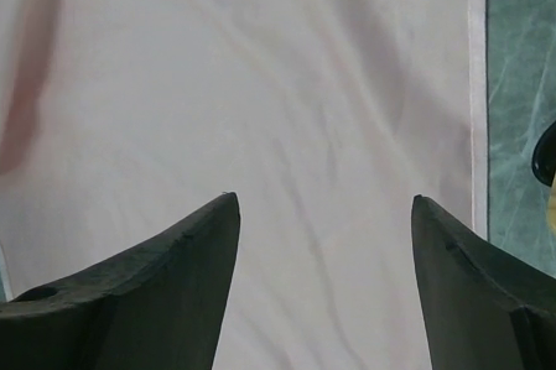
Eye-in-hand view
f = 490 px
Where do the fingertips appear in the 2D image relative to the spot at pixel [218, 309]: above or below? Above
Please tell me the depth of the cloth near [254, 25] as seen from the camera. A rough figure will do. 30 centimetres
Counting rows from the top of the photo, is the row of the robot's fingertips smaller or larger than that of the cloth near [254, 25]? Larger
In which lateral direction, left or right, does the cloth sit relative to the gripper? Left
